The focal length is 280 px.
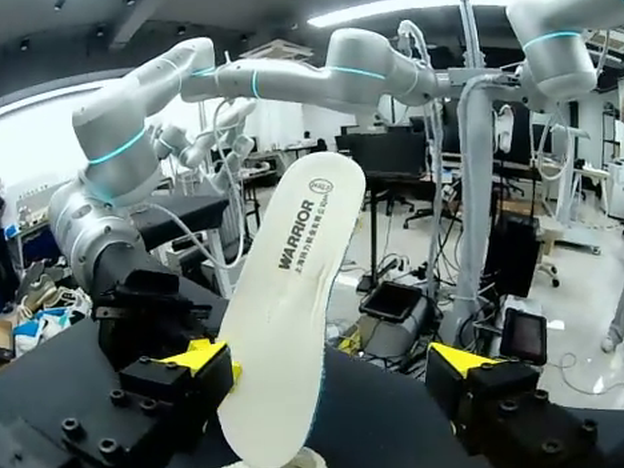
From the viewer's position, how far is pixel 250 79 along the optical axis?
18.72 inches

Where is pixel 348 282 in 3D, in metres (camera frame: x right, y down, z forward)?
(0.266, 0.349, 2.024)

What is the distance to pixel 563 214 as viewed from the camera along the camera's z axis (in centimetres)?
223.1

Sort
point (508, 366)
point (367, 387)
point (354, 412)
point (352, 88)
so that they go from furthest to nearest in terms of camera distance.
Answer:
point (352, 88) → point (367, 387) → point (354, 412) → point (508, 366)

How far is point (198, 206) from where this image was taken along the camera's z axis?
1.371 meters

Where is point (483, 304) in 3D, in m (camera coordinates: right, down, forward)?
(0.715, 0.291, 0.998)

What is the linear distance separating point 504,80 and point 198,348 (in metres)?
0.862

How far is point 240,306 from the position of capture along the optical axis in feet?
0.636

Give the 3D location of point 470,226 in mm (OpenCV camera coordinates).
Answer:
(524, -32, 836)

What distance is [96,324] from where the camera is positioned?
43.4cm

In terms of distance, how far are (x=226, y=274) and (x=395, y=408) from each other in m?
1.501

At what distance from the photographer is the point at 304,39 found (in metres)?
4.154

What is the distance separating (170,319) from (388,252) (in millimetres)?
2307

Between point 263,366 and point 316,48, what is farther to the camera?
point 316,48

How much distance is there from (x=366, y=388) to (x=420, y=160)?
1389 mm

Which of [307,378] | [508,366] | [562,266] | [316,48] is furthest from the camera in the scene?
[316,48]

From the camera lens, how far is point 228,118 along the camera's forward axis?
1310 mm

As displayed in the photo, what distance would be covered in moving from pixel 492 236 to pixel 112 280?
1.457 m

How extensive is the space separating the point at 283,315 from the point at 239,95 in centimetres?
48.4

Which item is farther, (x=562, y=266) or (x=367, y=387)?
(x=562, y=266)

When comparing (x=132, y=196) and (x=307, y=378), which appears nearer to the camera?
(x=307, y=378)

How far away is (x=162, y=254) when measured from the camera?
2057 millimetres

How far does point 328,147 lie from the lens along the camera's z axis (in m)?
6.889
